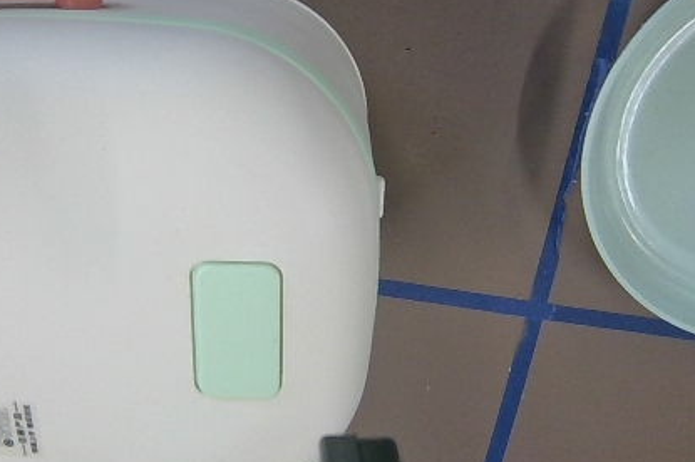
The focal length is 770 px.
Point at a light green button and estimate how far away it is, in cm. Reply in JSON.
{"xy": [235, 295], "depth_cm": 21.8}
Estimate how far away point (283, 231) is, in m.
0.213
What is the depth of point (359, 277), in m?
0.226
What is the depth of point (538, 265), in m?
0.410
